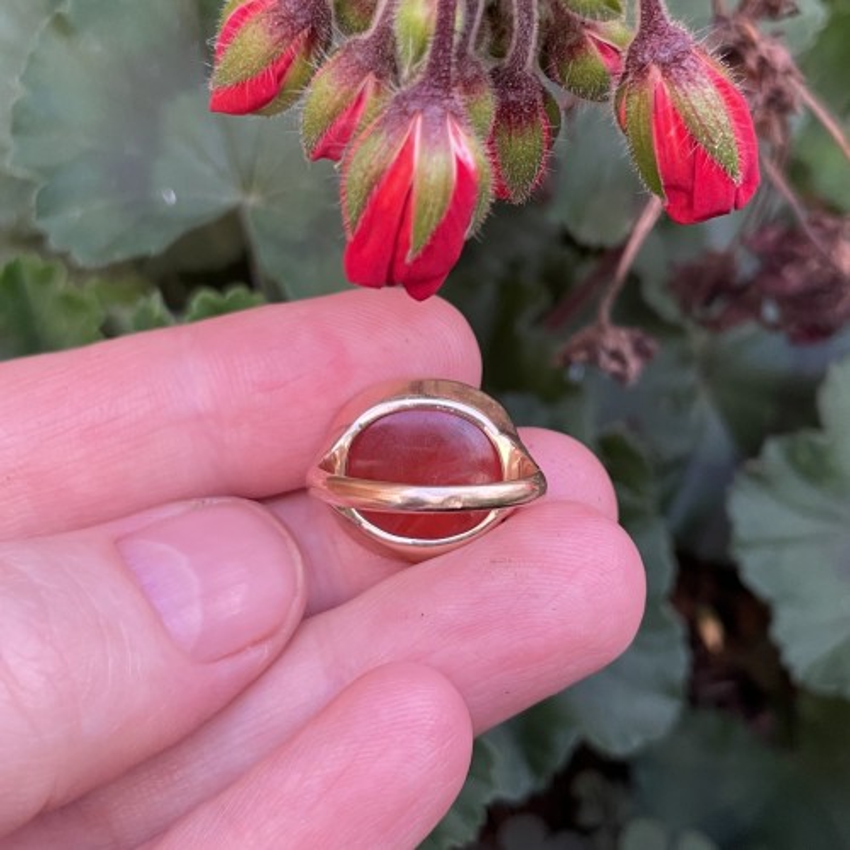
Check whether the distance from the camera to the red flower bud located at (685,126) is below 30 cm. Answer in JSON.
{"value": true}
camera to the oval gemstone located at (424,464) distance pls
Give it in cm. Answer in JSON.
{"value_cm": 15.2}
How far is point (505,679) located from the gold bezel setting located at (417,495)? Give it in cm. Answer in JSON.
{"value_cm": 2.1}
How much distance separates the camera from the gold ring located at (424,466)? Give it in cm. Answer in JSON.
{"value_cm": 15.2}
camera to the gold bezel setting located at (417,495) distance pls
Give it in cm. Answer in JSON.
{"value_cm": 14.3}
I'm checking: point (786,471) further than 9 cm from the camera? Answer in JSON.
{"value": true}
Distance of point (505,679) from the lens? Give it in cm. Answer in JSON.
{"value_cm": 15.2}
